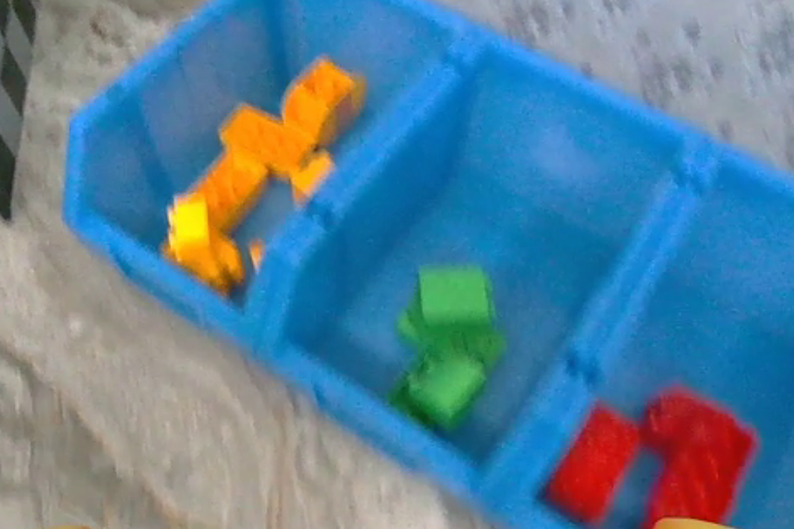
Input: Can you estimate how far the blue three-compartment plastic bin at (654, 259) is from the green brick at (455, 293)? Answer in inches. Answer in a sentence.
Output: Measured in 3D, the distance from the green brick at (455, 293) to the blue three-compartment plastic bin at (654, 259) is 4.3 inches.
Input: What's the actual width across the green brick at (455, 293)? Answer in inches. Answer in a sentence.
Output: The real width of the green brick at (455, 293) is roughly 1.7 inches.
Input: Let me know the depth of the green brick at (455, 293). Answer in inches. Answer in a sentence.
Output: The depth of the green brick at (455, 293) is 15.1 inches.
